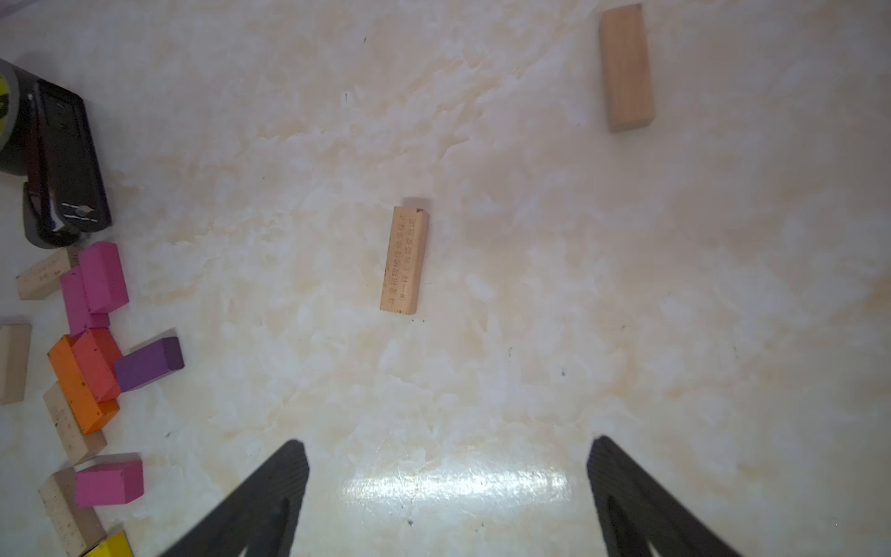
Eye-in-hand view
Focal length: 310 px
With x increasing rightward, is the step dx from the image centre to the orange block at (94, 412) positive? no
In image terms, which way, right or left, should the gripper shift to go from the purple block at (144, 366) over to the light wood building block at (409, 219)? right
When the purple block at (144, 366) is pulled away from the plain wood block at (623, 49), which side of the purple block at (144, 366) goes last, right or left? right
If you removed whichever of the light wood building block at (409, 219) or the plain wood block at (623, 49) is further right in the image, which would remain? the light wood building block
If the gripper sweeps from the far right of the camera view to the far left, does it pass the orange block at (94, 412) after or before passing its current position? after
